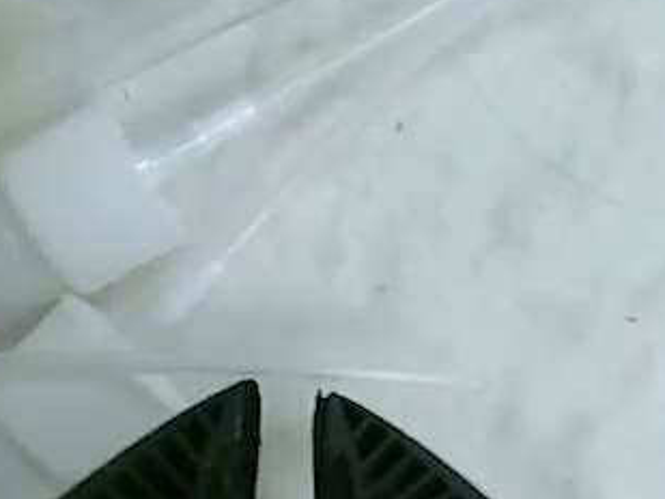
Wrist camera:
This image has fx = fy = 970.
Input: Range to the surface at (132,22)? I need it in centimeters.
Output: ~16.5 cm
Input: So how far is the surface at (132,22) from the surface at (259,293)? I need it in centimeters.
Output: ~5.0 cm
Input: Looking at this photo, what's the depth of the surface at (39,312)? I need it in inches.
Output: ~5.7 in
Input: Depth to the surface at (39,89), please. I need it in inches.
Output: ~6.4 in
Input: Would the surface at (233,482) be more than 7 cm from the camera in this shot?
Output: yes
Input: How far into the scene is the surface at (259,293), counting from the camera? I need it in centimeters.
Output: ~15.9 cm
